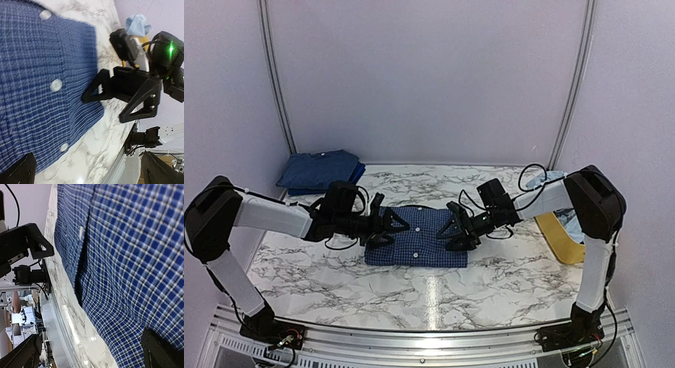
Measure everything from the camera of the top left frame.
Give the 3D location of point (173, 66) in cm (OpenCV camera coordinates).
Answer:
(17.7, -5.6, 24.0)

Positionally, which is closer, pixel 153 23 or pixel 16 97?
pixel 16 97

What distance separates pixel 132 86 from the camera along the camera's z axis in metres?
0.233

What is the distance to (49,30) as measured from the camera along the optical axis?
141 millimetres

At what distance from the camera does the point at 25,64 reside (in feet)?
0.374

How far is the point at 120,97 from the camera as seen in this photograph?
0.878 feet

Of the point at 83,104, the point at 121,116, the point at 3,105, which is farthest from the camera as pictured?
the point at 83,104

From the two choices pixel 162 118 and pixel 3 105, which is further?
pixel 162 118

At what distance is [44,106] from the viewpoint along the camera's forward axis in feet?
0.434

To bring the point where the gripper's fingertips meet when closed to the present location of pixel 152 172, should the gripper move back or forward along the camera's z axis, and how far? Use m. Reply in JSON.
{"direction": "back", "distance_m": 0.017}

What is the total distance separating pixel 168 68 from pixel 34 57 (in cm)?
26.5

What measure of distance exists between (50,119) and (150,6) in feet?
2.467

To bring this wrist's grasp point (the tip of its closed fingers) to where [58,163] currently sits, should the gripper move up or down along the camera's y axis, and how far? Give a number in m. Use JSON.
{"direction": "down", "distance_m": 0.066}

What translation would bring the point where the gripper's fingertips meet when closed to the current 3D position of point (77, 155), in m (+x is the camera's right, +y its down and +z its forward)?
(-0.026, 0.071, 0.142)

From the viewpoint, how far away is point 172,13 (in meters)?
0.510

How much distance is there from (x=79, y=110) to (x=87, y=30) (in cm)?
15.3

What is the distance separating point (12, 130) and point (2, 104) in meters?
0.025

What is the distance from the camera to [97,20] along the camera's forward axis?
0.365 meters

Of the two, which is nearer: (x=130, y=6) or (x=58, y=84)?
(x=58, y=84)

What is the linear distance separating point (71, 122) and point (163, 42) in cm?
22.0

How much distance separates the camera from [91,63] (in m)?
0.251

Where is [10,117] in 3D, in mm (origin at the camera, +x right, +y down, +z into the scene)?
(-73, 23, 100)

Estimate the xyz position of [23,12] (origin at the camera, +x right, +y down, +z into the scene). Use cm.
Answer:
(-7.5, -8.9, 11.1)

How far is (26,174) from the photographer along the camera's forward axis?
7.4 centimetres

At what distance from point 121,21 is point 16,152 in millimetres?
722

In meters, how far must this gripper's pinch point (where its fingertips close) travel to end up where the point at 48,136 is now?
0.065

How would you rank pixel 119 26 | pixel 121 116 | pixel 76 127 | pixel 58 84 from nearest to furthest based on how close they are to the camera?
pixel 58 84 < pixel 121 116 < pixel 76 127 < pixel 119 26
